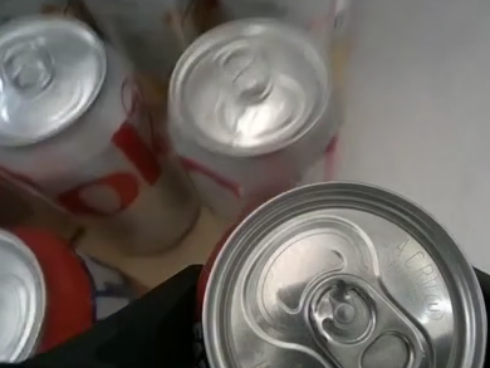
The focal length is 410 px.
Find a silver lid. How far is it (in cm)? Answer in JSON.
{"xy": [344, 312], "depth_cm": 7.7}
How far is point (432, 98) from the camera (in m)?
0.330
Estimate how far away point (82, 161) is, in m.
0.145
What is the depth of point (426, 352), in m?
0.076
